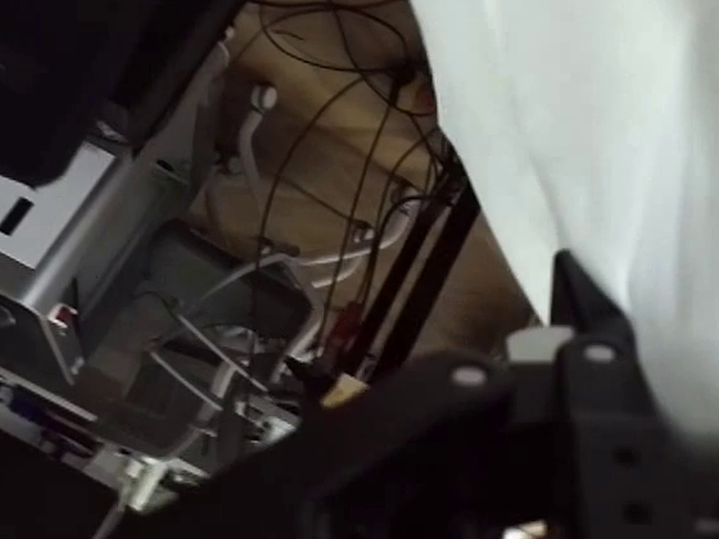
By my estimate, point column 268, row 277 is 2.78m from the camera.
The real-world distance between point column 412, row 401 and point column 268, row 277 is approximately 2.68m.
A string stretched from point column 222, row 188 to point column 347, row 303 would measure 0.52m.
The straight-line distance between point column 224, row 204 and point column 304, row 481 is 2.76m.
The estimated depth of point column 224, row 204 from the camera is 2.82m.
